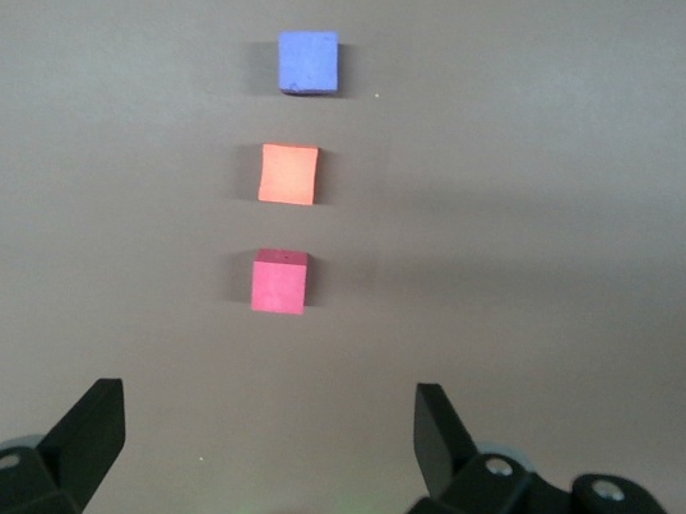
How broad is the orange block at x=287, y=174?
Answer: 5.9 centimetres
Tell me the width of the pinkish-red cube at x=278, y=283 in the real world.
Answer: 6.2 centimetres
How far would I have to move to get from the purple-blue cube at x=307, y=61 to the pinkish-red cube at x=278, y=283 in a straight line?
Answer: 24.4 centimetres
